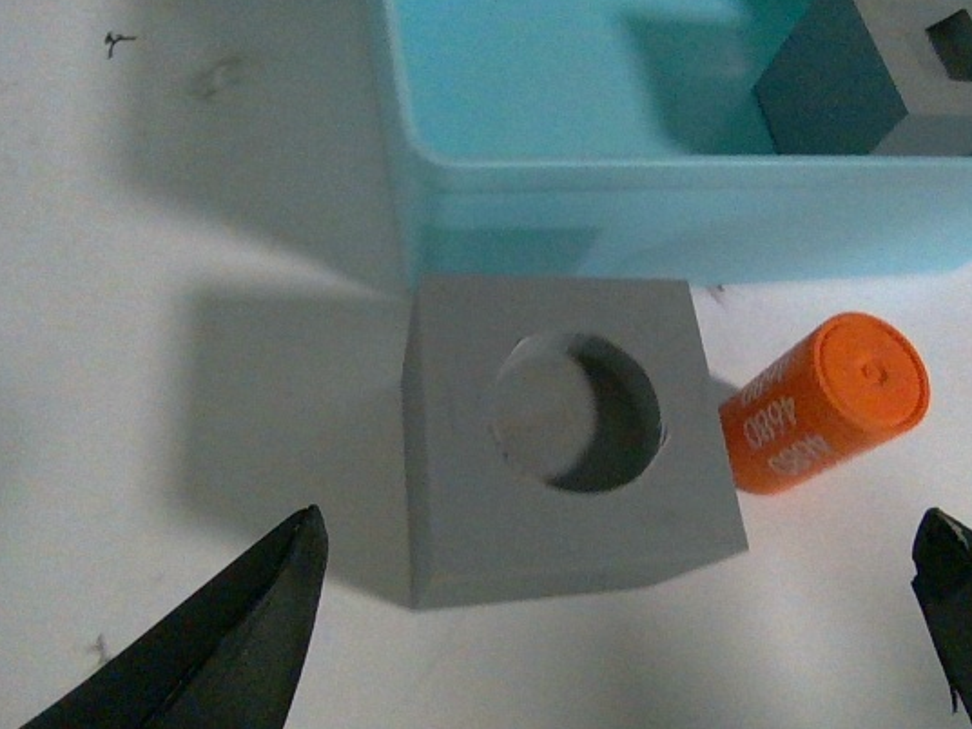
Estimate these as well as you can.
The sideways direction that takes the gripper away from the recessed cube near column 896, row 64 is left.
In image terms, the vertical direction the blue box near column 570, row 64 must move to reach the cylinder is down.
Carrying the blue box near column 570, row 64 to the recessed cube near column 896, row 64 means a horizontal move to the right in the frame.
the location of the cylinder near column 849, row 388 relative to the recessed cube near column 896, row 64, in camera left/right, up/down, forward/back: 57 mm left, 142 mm down and 82 mm back
